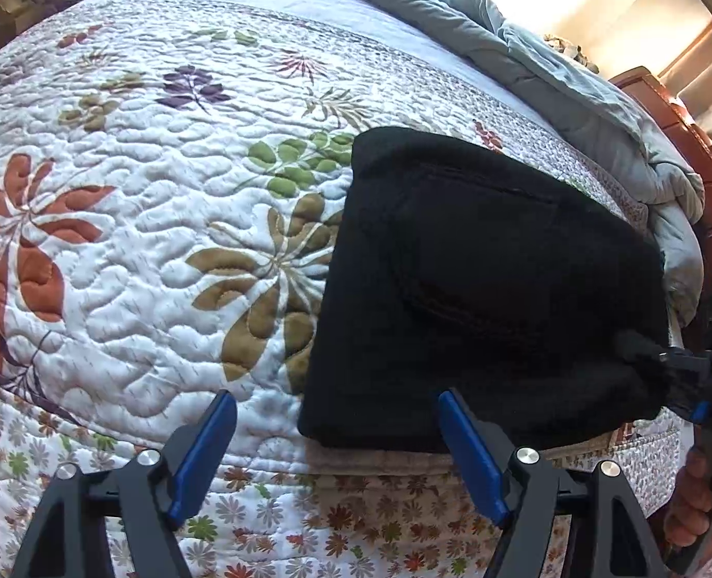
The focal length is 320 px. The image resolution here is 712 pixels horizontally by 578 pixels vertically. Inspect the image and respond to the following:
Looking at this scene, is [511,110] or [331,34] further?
[511,110]

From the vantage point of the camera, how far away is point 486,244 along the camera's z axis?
5.82 inches

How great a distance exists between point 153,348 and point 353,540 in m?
0.141

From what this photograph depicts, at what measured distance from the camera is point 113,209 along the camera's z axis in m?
0.140

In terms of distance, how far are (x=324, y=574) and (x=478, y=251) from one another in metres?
0.182

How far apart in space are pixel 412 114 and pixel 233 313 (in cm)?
30.5

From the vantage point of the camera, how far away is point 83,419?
96mm

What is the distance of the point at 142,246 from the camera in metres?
0.141

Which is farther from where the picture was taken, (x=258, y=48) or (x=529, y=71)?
(x=529, y=71)

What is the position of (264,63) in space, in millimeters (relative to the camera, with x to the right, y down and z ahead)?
(-98, -257, 280)

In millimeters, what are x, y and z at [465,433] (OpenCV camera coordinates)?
(35, 45, 88)

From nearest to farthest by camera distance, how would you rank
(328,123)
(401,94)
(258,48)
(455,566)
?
(455,566) → (328,123) → (258,48) → (401,94)

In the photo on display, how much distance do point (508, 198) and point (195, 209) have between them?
178 millimetres

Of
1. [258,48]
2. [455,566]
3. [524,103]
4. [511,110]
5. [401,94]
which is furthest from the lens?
[524,103]

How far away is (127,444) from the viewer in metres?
0.103

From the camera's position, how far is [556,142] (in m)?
0.569

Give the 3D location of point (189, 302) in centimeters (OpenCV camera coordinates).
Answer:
(-8.2, 0.6, 14.1)

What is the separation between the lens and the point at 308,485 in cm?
13.4

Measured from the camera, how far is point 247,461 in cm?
12.7

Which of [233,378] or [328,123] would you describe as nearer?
[233,378]

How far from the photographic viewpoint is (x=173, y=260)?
146 mm

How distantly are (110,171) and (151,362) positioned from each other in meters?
0.131

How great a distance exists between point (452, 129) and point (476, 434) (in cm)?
38.8
